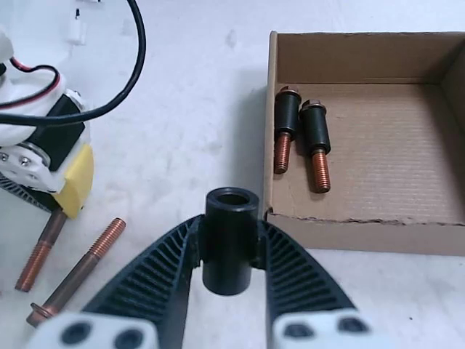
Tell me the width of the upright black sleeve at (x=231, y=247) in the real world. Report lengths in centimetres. Close to 2.2cm.
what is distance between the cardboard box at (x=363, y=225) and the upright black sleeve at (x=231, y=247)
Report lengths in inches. Roughly 3.4in.
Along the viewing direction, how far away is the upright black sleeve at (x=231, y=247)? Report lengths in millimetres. About 120mm from the camera.
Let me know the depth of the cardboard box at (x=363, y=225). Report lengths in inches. Close to 6.8in.
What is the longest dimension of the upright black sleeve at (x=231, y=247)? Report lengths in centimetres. I'd guess 4.2cm.
